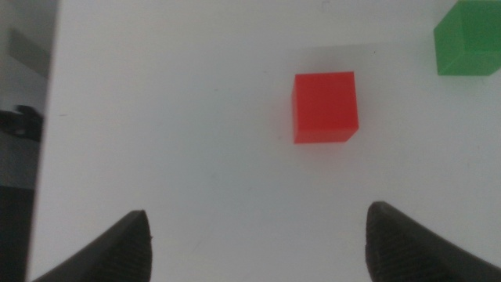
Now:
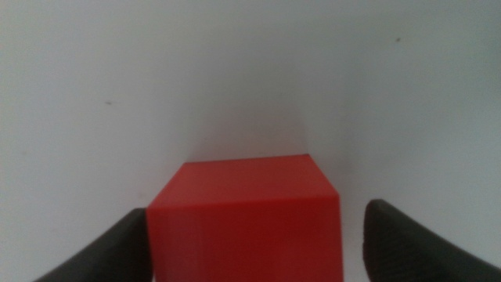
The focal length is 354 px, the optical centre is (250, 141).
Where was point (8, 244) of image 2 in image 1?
[219, 128]
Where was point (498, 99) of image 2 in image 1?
[421, 76]
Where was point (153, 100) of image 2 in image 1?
[283, 75]
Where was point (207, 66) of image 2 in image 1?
[304, 63]
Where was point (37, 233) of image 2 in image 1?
[232, 124]
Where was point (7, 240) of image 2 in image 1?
[219, 127]
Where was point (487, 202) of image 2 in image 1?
[423, 116]
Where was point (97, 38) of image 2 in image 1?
[265, 53]
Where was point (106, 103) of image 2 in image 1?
[266, 74]
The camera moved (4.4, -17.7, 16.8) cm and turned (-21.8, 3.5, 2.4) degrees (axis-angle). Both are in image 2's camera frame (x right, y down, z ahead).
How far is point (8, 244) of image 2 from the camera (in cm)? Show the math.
Match in image 1: (219, 128)
Lens distortion: small
With the camera's turn undone = (219, 128) rotated by (21.8, -3.5, -2.4) degrees = (189, -15)
Disparity in y = -15 - 244 = -259 px
Pixels from centre = -15 - 141 = -156 px
Depth = (focal length * move down - pixels from centre * move ahead) / disparity = (354 * (-17.7) - (-156) * 16.8) / (-259) = (-6265.8 - (-2620.8)) / (-259) = -3645 / (-259) = 14.1 cm
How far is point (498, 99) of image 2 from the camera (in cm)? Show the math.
Match in image 1: (421, 76)
Lens distortion: small
With the camera's turn undone = (421, 76) rotated by (21.8, -3.5, -2.4) degrees = (414, -86)
Disparity in y = -86 - 99 = -185 px
Pixels from centre = -86 - 141 = -227 px
Depth = (focal length * move down - pixels from centre * move ahead) / disparity = (354 * (-17.7) - (-227) * 16.8) / (-185) = (-6265.8 - (-3813.6)) / (-185) = -2452.2 / (-185) = 13.3 cm
